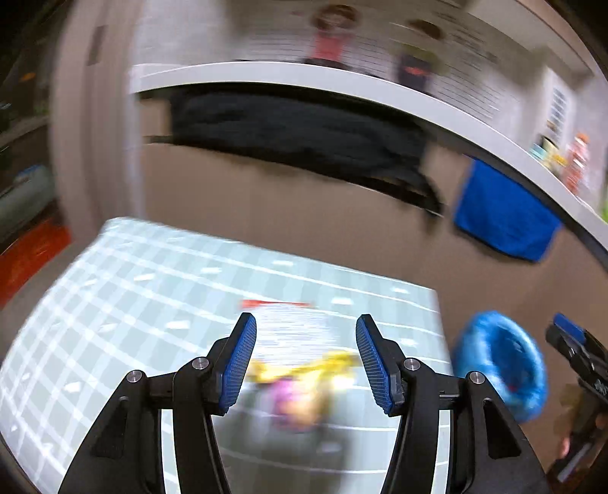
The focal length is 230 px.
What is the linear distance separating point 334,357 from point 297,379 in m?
0.042

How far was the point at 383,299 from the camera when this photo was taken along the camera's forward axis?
0.333 m

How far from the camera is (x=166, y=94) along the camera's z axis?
45.9 centimetres

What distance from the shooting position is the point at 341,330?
0.280m

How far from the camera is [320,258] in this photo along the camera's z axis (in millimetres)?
615

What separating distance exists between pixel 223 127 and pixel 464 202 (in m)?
0.582

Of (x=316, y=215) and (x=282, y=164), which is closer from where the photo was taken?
(x=282, y=164)

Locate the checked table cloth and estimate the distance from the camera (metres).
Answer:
(114, 304), 0.230 metres

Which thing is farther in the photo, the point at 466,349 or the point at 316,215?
the point at 316,215

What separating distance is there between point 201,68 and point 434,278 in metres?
0.800

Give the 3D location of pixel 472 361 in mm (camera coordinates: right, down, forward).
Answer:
(276, 172, 284)

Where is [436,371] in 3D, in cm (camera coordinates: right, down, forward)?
(17.4, 15.1, 24.7)

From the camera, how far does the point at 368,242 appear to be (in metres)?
0.551

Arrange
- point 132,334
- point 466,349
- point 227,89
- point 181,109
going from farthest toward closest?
point 181,109
point 227,89
point 466,349
point 132,334

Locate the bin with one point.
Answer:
(502, 364)

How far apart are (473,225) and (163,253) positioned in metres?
0.621

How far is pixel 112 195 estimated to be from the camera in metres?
0.567

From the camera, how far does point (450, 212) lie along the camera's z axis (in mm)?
447

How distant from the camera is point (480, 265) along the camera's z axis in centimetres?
48.0
